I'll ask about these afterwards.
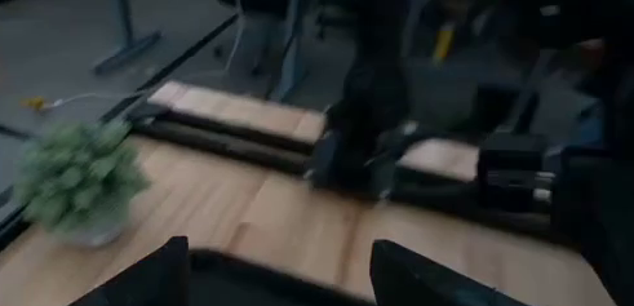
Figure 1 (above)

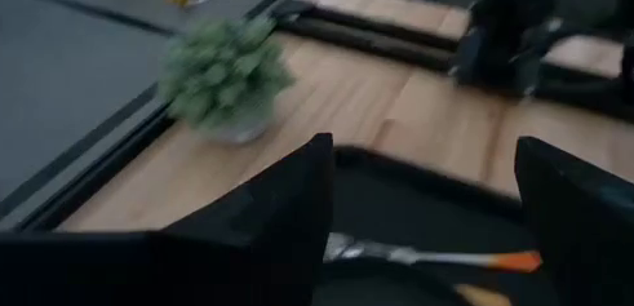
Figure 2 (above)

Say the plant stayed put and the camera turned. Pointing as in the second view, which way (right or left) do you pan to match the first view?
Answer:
right
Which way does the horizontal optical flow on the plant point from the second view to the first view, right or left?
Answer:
left
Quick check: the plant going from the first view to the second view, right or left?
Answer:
right
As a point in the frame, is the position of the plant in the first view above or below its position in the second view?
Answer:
below
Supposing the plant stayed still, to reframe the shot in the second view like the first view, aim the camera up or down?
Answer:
up
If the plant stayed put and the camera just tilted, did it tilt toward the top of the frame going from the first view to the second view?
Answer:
no
